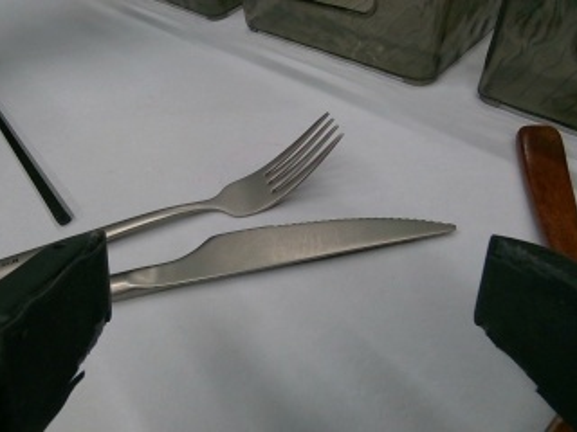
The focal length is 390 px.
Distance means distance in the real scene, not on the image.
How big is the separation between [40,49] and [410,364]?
14.78 inches

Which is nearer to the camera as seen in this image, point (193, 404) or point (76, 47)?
point (193, 404)

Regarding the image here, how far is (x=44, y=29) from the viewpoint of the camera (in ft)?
1.14

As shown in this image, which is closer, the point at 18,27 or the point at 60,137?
the point at 60,137

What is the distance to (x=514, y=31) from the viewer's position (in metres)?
0.18

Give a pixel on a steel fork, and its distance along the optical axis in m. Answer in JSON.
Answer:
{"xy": [231, 193], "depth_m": 0.182}

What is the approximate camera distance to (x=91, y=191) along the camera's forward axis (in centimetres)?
19.9

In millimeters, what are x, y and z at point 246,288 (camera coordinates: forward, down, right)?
(152, 28, -17)

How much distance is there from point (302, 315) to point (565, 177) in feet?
0.38

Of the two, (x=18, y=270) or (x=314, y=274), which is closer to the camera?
(x=18, y=270)

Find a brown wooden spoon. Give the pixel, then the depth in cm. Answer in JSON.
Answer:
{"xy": [550, 184], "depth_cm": 16.1}

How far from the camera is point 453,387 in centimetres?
12.3

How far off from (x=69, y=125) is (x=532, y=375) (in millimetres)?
265

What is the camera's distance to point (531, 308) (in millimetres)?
80

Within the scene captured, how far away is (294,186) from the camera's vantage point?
0.583 feet

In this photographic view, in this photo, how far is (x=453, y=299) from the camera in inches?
5.54

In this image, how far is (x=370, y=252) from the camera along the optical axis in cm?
15.6

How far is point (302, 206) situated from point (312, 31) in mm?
132

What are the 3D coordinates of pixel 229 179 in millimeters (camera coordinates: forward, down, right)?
(191, -18, -29)
